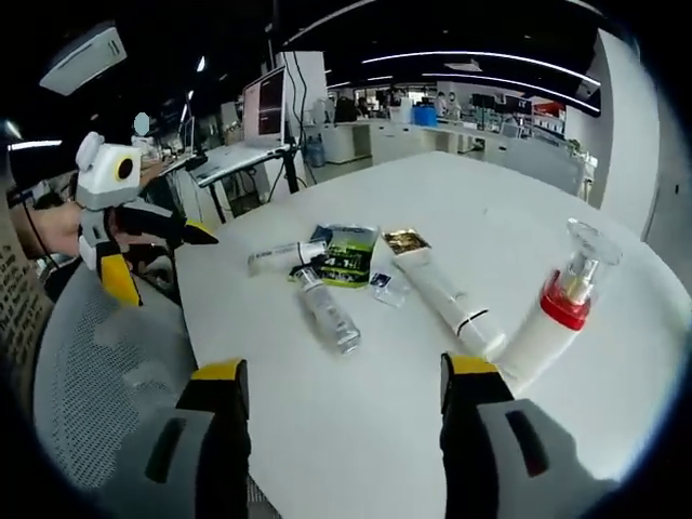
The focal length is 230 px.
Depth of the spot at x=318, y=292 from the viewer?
About 25.3 cm

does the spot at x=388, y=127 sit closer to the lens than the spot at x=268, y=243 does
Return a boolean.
False

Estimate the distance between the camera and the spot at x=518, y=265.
About 29.0 cm

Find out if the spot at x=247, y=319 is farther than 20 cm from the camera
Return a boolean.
True

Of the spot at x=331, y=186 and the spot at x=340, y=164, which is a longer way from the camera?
The spot at x=340, y=164

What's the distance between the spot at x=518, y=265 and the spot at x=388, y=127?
About 278.8 cm

